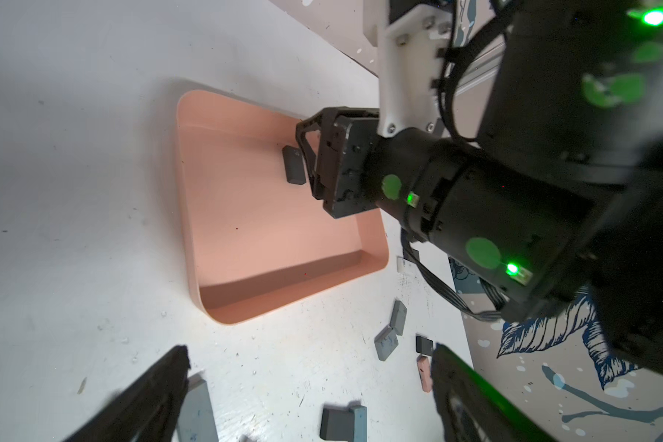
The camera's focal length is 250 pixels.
Q: How far does the TCP still need to travel forward to reach the level of the black eraser in millimetres?
A: Roughly 244 mm ahead of the tips.
Q: pointing at the black eraser: required horizontal and vertical move
In millimetres, please.
A: It needs 16 mm to the left and 1 mm up.
